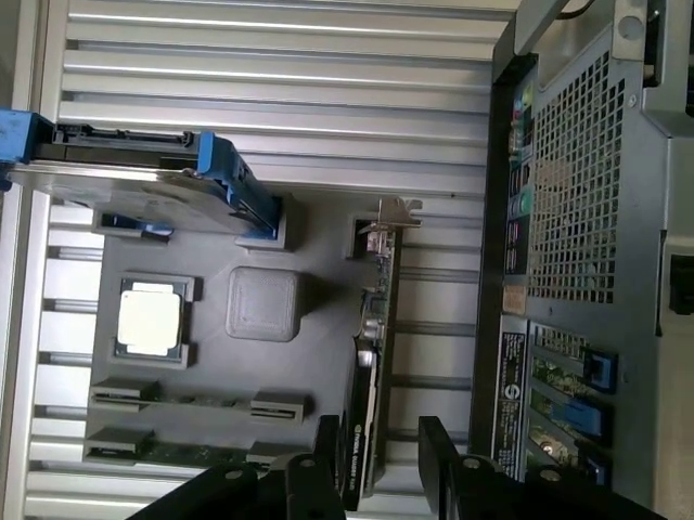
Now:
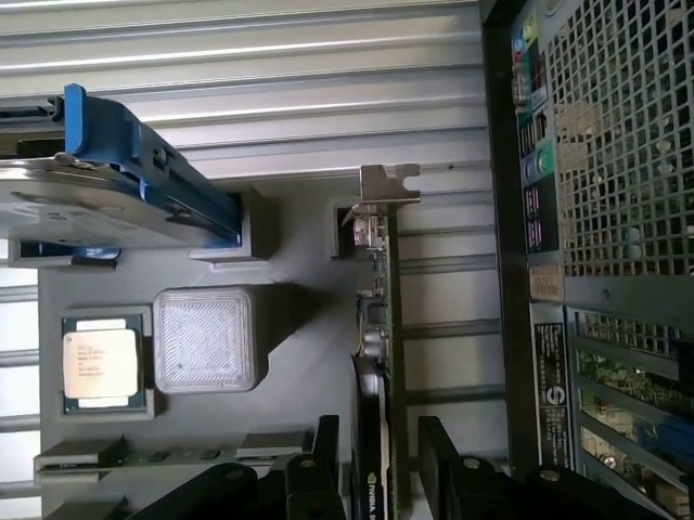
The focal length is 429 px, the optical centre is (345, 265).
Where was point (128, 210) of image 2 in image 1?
[207, 205]
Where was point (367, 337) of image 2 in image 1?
[367, 322]
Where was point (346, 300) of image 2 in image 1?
[353, 294]
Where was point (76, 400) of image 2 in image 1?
[125, 345]
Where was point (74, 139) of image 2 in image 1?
[205, 165]
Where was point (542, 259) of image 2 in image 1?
[514, 280]
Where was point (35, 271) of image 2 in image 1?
[102, 237]
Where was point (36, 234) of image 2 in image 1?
[123, 211]
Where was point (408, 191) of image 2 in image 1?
[412, 219]
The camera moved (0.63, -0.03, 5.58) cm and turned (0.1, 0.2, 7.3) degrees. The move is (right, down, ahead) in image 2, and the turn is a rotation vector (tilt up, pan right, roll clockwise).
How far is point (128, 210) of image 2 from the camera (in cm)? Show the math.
Same point in image 1: (207, 205)
Lens distortion: small
Without the rotation = (207, 205) rotated by (-0.1, -0.2, -7.3) degrees = (199, 224)
Shift in x = 199 - 128 = 71 px
Pixels from centre = 199 - 345 = -146 px
Depth = (focal length * move right - pixels from centre * move ahead) / shift = (429 * 0.63 - (-146) * 5.58) / 71 = (270.27 - (-814.68)) / 71 = 1084.95 / 71 = 15.3 cm
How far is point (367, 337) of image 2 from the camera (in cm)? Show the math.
Same point in image 1: (367, 322)
Lens distortion: small
Without the rotation = (367, 322) rotated by (-0.1, -0.2, -7.3) degrees = (373, 320)
Shift in y = 320 - 337 = -17 px
Pixels from centre = 320 - 265 = 55 px
Depth = (focal length * move down - pixels from centre * move ahead) / shift = (429 * (-0.03) - 55 * 5.58) / (-17) = (-12.87 - 306.9) / (-17) = -319.77 / (-17) = 18.8 cm
